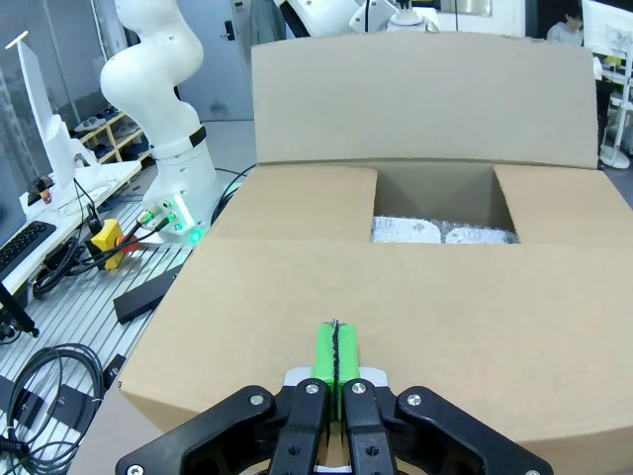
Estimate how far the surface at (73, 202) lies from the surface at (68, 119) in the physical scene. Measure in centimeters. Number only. 229.8
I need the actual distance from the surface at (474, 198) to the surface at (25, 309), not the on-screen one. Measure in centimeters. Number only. 86.5
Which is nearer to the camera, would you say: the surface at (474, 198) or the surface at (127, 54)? surface at (474, 198)
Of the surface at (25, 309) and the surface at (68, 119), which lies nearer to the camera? surface at (25, 309)
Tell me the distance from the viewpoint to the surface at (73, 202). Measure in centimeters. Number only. 81.7
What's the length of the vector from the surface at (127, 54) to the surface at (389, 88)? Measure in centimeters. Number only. 45.5
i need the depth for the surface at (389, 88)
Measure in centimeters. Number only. 29.6
